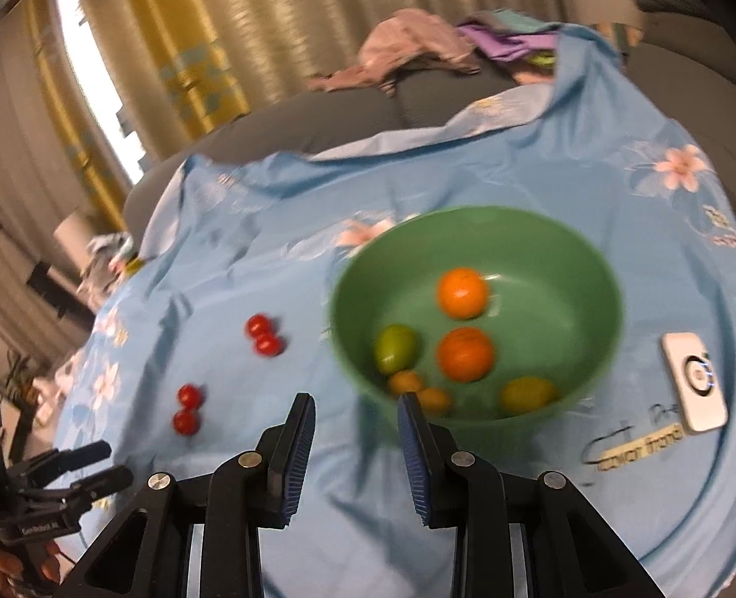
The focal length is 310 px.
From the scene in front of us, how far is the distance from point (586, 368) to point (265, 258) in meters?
0.38

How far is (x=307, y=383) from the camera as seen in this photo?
0.26 m

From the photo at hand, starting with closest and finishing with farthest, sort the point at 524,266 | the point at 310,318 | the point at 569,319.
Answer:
the point at 569,319 → the point at 524,266 → the point at 310,318

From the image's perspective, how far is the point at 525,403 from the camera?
0.549 feet

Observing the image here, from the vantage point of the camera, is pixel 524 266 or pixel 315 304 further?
pixel 315 304

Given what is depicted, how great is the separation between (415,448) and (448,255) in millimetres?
226

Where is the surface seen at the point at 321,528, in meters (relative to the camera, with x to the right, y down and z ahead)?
(-0.030, 0.154, 0.166)

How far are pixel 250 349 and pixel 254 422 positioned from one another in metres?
0.10

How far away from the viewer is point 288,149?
23.12 inches

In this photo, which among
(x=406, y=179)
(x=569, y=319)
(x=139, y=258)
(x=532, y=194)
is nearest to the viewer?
(x=569, y=319)

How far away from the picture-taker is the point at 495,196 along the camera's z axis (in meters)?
0.41

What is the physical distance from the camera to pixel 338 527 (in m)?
0.16

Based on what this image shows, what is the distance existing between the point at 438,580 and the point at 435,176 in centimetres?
52.1

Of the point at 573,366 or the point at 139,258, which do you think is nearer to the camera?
the point at 573,366

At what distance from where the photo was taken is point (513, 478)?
0.224ft

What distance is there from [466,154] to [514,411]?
1.618 ft

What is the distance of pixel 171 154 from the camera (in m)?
0.88

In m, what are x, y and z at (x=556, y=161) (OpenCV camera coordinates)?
(0.348, -0.261, 0.460)

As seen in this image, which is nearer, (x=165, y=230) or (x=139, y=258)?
(x=165, y=230)

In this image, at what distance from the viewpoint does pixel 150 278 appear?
520 mm

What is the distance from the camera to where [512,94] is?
0.46 m

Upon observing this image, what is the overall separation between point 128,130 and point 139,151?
112 mm

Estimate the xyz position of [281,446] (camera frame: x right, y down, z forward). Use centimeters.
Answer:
(-2.5, 4.2, 7.9)
